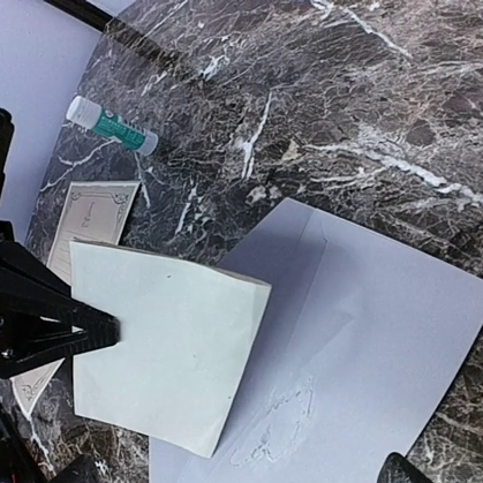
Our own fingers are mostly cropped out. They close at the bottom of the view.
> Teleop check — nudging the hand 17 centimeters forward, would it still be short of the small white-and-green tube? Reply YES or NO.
YES.
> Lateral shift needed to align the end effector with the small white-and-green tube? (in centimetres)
Maybe 13.1 centimeters to the left.
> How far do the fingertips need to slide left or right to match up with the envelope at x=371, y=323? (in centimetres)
Something like 6.4 centimeters to the right.
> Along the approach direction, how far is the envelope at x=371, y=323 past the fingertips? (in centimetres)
Around 9.3 centimeters forward.
